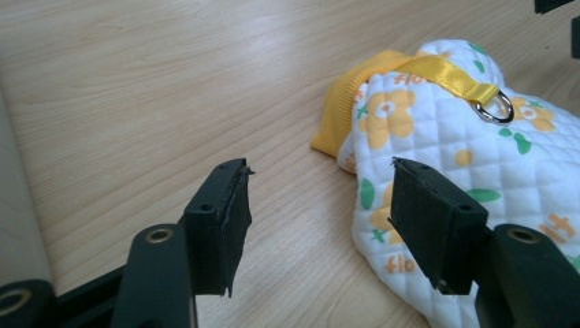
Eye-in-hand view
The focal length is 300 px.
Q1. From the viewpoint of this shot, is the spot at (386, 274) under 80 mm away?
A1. No

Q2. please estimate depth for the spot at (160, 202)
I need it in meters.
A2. 0.167 m

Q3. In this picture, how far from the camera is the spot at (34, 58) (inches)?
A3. 8.8 in

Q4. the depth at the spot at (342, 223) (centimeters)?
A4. 16.6 cm

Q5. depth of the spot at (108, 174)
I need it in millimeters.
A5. 175 mm

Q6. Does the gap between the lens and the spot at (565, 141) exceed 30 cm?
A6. No

